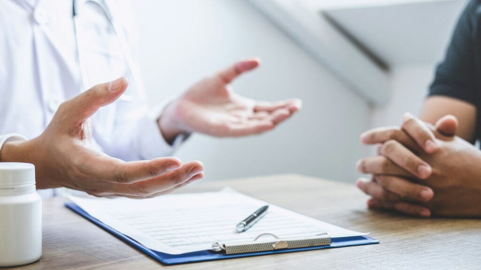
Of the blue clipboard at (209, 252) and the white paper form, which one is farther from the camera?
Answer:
That would be the white paper form.
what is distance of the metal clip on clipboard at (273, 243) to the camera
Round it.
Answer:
Roughly 75 centimeters from the viewpoint.
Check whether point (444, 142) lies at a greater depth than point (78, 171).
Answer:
yes
